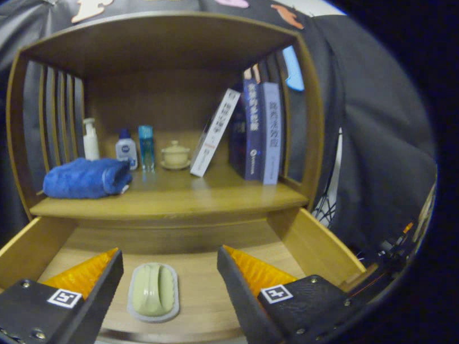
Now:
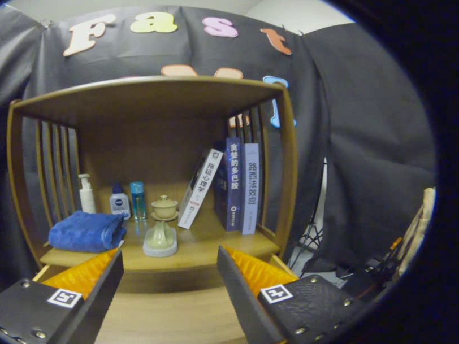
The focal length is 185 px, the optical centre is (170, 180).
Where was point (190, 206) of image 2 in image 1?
[205, 149]
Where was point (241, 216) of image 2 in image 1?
[262, 162]
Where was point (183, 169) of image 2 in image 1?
[196, 119]
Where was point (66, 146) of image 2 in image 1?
[71, 94]
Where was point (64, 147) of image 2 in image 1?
[69, 94]
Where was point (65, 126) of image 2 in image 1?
[72, 75]
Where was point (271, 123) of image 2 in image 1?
[286, 84]
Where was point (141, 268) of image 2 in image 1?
[147, 214]
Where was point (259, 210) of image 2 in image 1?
[281, 160]
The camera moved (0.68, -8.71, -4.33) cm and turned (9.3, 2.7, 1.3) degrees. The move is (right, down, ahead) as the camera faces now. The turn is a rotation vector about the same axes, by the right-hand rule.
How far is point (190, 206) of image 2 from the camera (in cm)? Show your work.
In image 1: (205, 149)
Lens distortion: too large to triangulate
Depth by eye ≈ 47.6 cm
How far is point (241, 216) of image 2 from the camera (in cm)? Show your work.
In image 1: (262, 162)
Lens distortion: too large to triangulate
Depth by eye ≈ 42.0 cm
